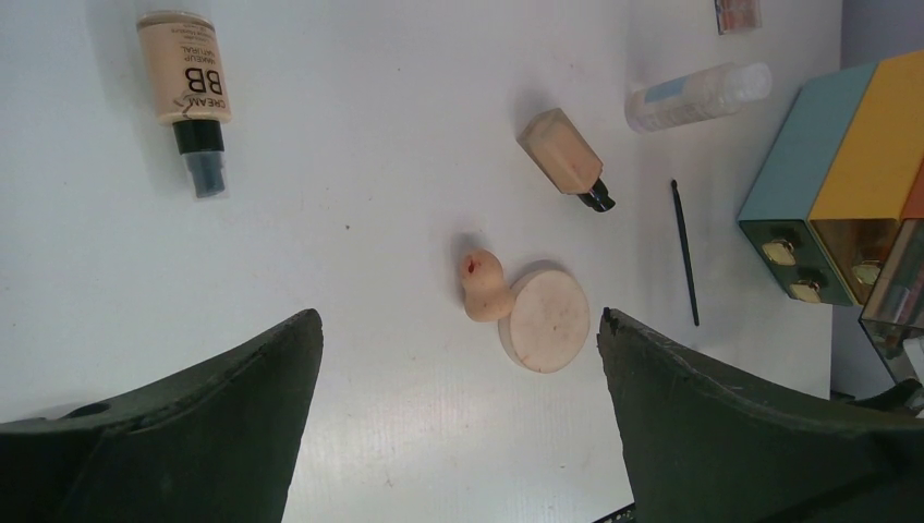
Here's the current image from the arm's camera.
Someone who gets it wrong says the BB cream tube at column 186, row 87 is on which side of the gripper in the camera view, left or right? right
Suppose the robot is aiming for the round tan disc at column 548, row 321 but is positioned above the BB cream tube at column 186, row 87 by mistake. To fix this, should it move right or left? right
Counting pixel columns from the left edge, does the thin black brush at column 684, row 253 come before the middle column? no
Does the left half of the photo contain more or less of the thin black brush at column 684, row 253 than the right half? less
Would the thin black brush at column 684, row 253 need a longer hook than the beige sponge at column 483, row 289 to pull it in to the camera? yes
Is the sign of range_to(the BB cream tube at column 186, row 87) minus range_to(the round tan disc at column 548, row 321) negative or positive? negative
